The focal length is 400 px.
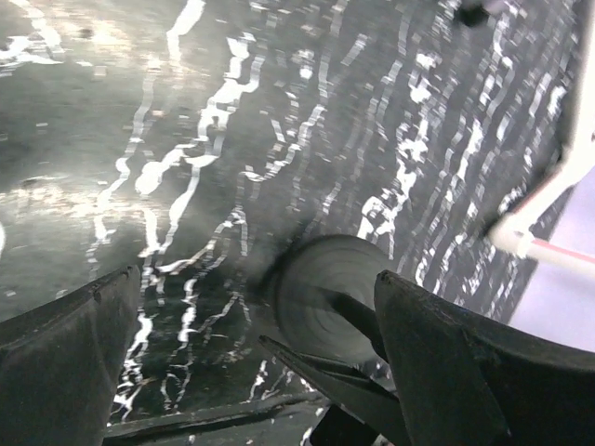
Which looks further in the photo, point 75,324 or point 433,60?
point 433,60

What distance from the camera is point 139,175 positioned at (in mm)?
231

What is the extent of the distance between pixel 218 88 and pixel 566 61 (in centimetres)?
51.1

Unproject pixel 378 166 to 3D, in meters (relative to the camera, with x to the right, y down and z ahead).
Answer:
(0.072, -0.051, 0.371)

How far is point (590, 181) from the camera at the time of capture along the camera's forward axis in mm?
755

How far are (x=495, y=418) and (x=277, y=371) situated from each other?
0.33 m

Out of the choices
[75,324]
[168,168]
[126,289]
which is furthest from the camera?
[168,168]

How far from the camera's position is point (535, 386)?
6.4cm

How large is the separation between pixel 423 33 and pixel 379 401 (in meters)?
0.29

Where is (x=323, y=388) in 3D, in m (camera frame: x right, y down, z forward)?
(0.015, 0.099, 0.241)

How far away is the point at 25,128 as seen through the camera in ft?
0.60

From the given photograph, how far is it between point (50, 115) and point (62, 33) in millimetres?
39

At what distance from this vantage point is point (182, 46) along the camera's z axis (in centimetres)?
22.2

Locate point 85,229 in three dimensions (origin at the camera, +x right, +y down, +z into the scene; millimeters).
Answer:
(-122, 3, 220)

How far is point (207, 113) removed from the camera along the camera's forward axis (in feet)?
0.81

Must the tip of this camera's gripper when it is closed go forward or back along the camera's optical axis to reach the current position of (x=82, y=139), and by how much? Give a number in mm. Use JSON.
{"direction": "forward", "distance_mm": 55}

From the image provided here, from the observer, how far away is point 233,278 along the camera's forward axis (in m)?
0.31

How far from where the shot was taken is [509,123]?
500mm

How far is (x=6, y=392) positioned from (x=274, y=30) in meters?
0.25

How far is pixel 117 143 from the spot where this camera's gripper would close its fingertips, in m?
0.12

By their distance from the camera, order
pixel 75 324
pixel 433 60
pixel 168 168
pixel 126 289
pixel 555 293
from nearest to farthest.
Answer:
pixel 75 324
pixel 126 289
pixel 168 168
pixel 433 60
pixel 555 293

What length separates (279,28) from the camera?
0.26 metres

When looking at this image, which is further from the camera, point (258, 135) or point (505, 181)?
point (505, 181)

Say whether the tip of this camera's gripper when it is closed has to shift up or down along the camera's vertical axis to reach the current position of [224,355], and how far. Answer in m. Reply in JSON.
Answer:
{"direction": "down", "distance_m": 0.091}

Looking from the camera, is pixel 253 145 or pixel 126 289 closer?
pixel 126 289

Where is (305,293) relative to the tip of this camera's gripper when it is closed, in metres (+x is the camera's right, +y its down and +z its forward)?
(0.022, 0.039, 0.189)

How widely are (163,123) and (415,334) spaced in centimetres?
18.4
